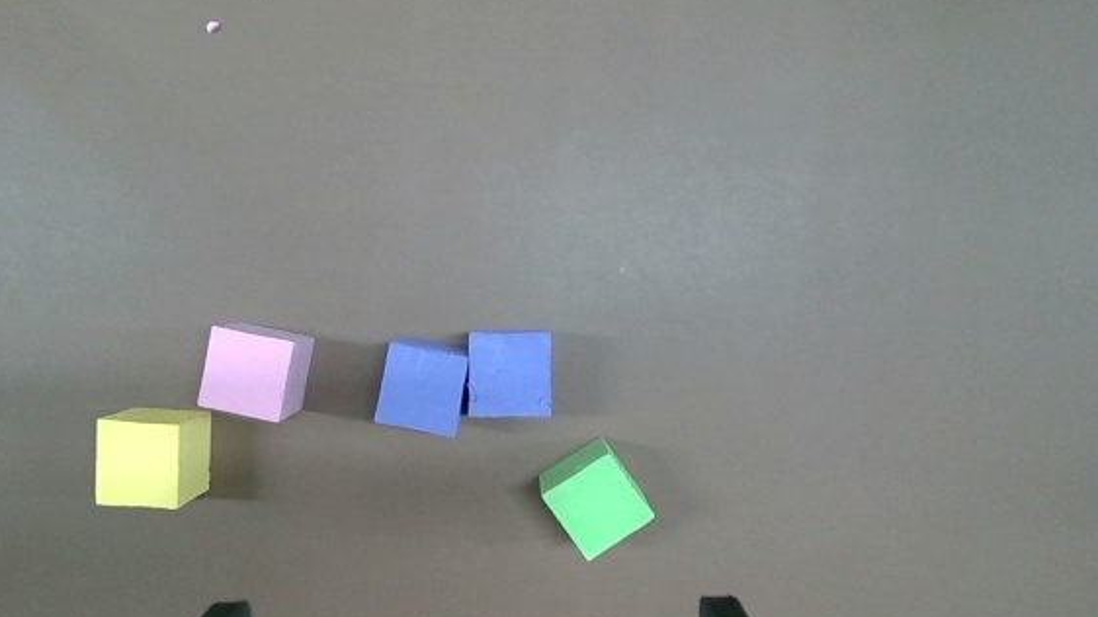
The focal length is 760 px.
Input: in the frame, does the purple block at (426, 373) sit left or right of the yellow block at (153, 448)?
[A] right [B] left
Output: A
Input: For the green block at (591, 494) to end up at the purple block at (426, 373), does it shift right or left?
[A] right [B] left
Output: B
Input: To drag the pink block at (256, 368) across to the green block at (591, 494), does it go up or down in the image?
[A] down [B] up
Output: A
